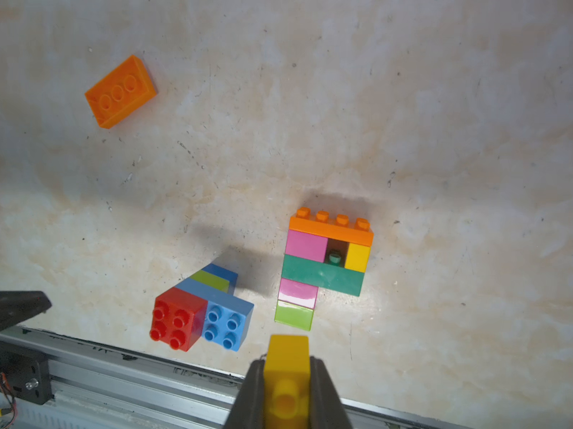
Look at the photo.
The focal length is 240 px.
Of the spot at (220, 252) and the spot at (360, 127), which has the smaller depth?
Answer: the spot at (360, 127)
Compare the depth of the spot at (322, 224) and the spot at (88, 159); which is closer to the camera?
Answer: the spot at (322, 224)
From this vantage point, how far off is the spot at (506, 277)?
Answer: 18.3 cm
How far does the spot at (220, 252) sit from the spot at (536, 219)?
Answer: 25.8 cm
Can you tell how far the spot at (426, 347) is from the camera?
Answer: 20.3 cm
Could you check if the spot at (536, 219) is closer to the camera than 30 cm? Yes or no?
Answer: yes
